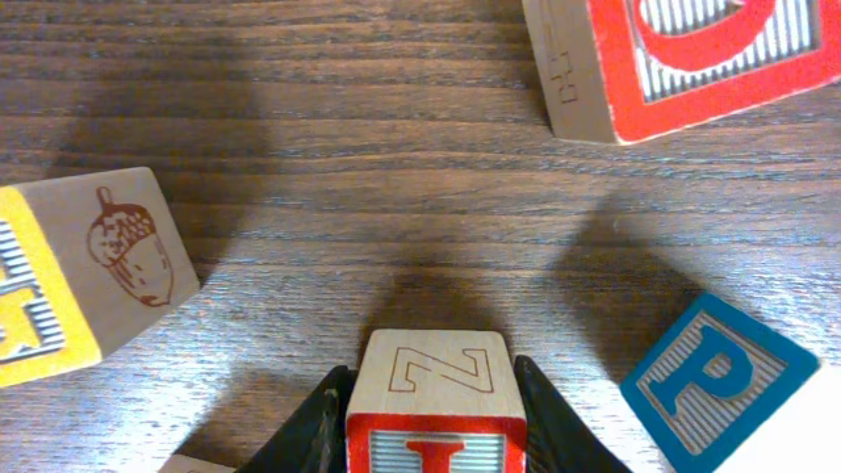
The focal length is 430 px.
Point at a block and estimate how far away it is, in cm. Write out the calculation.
Position in the image: (97, 275)
Edges: (77, 177), (102, 357)
Span in the image = sqrt((102 - 77)^2 + (357 - 177)^2) = 182 px
True span ≈ 3.1 cm
Depth = focal length * true span / span in the image = 430 * 3.1 / 182 = 7.3 cm
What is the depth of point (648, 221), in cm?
9.2
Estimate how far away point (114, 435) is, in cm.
10.9
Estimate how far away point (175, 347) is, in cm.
10.3
